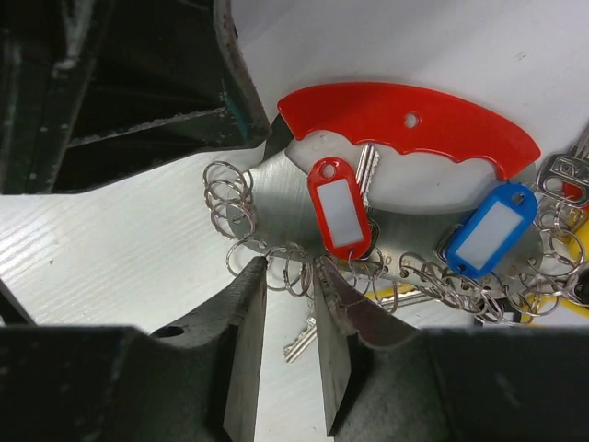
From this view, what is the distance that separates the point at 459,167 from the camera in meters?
0.16

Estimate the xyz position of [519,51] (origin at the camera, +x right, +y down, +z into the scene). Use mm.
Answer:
(96, -73, 151)

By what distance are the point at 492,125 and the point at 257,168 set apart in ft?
0.35

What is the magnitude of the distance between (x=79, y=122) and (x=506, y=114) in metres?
0.16

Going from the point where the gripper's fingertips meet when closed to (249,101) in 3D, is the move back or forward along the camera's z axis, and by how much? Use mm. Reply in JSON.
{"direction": "back", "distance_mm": 43}

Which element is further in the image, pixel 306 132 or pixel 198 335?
pixel 306 132

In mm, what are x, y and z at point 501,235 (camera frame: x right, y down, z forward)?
(93, 6, 161)

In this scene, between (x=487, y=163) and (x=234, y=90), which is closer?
(x=234, y=90)

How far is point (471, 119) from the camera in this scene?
0.15 m

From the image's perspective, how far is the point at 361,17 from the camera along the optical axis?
153mm

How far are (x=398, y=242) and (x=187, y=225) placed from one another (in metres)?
0.10

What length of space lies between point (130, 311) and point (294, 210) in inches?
4.22

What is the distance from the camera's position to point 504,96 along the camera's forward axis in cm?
15.6

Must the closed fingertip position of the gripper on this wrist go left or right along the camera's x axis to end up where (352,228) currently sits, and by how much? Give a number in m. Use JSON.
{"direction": "right", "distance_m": 0.029}

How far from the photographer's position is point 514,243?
16.6 centimetres

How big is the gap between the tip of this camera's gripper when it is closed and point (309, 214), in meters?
0.03

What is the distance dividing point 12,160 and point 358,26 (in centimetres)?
13.8

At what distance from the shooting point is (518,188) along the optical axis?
15.7 cm

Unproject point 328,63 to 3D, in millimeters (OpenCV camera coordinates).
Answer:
(15, -70, 158)

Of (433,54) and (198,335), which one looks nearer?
(198,335)

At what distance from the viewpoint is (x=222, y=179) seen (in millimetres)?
174

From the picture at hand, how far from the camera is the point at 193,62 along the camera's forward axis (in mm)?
85

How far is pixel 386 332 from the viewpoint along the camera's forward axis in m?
0.07

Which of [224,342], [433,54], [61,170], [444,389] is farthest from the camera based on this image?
[433,54]

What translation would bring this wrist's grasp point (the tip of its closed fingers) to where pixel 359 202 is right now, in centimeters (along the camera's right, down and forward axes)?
(3.1, -2.6, 1.5)

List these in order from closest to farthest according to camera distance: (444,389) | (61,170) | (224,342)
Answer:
(444,389)
(224,342)
(61,170)

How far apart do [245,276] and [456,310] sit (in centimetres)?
12.0
